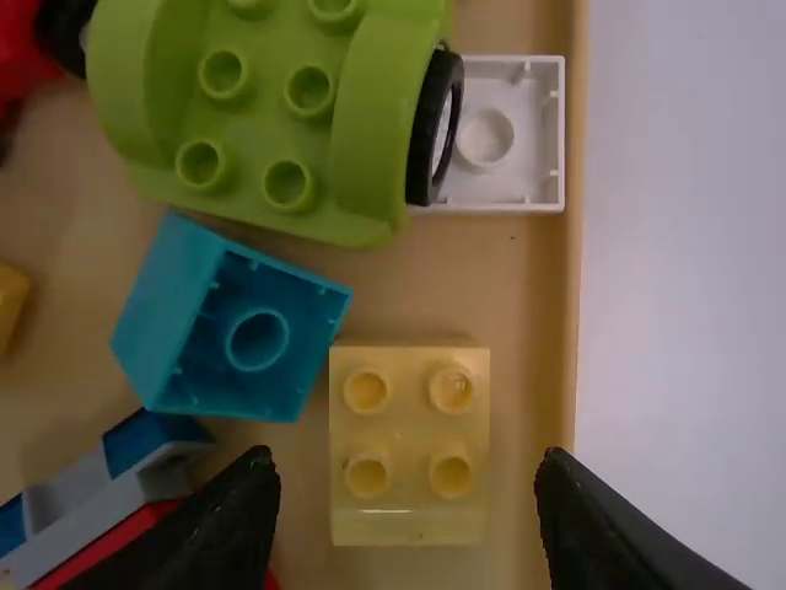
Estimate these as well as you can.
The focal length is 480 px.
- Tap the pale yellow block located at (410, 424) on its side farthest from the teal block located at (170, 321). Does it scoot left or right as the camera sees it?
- Left.
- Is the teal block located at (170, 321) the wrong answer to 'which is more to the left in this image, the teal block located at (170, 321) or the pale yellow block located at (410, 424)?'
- No.
